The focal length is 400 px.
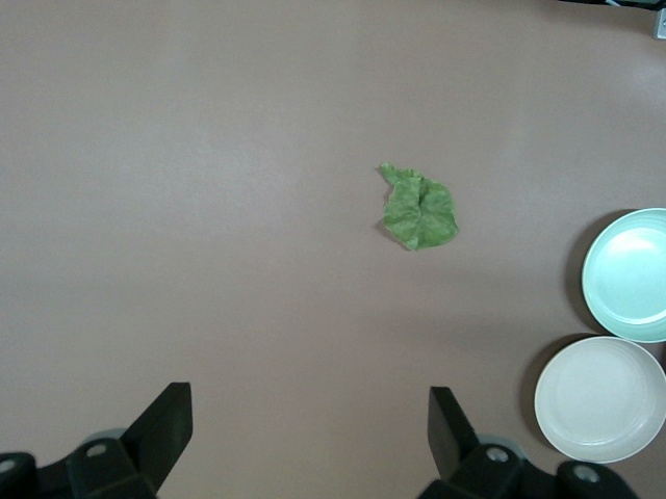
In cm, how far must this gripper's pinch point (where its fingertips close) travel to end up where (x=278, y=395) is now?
48.5

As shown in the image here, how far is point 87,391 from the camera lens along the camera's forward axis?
62.0 centimetres

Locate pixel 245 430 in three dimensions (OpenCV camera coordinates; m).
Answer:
(-0.141, 0.274, 0.621)

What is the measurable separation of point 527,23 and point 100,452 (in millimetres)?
698

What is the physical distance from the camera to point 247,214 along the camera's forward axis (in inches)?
23.68

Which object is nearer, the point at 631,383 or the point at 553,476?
the point at 553,476

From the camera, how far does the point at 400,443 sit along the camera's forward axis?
0.622 meters

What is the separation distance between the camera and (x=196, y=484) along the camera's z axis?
2.059 ft

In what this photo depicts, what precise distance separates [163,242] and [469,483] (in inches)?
23.38

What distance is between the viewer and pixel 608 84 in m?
0.582

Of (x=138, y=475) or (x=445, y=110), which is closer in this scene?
(x=138, y=475)

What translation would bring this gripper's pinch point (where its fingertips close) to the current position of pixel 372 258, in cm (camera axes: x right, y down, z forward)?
(6.4, -5.6, 44.1)

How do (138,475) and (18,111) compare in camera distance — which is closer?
(138,475)

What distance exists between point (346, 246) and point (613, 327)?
0.417 metres

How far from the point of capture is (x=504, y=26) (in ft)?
1.897

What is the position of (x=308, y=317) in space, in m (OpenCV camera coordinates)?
(-0.042, 0.096, 0.610)

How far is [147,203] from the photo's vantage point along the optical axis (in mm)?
601

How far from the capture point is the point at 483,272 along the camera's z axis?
23.82 inches

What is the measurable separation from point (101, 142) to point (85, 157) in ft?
0.106

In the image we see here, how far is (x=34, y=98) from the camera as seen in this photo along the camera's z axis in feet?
1.940

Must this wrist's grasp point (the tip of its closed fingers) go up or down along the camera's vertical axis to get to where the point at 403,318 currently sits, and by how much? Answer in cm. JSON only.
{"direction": "down", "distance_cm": 3.6}

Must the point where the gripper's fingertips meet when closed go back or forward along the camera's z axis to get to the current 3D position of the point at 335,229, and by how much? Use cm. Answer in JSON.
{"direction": "forward", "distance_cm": 43.9}

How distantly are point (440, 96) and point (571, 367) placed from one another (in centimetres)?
45.3

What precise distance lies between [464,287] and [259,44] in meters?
0.470

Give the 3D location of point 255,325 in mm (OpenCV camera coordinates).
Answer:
(-122, 109, 611)
